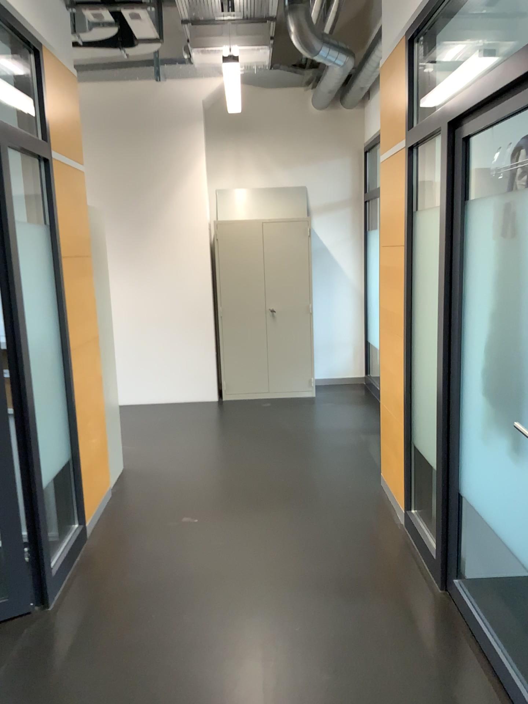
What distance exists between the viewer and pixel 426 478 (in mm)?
3014

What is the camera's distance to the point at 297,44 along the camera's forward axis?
443 centimetres

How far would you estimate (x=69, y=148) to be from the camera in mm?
3133

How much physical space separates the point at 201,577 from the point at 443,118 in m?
2.34

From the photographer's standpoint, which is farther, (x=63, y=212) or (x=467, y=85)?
(x=63, y=212)

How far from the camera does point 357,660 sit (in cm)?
227

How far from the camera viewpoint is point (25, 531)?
102 inches

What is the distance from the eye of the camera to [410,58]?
291 cm

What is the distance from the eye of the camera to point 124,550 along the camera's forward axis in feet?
10.4

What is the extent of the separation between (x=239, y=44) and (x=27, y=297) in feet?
9.44

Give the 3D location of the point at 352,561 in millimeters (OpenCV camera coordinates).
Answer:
(452, 1100, 2980)

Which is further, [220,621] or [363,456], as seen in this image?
[363,456]

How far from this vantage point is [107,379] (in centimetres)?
401

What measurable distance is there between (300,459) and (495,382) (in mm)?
2499

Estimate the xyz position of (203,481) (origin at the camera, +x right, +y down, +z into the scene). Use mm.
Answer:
(-414, 955, 4094)

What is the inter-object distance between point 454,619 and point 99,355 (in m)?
2.56

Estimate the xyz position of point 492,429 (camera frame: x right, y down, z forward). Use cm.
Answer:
(86, 32, 219)

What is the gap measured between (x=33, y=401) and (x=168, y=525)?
124 cm

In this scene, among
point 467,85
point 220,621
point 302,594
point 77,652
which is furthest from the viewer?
point 302,594

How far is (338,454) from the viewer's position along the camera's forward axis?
4570 mm

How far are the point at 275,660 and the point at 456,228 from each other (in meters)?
1.85

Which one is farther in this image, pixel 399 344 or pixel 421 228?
pixel 399 344

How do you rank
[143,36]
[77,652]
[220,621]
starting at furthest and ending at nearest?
[143,36] → [220,621] → [77,652]
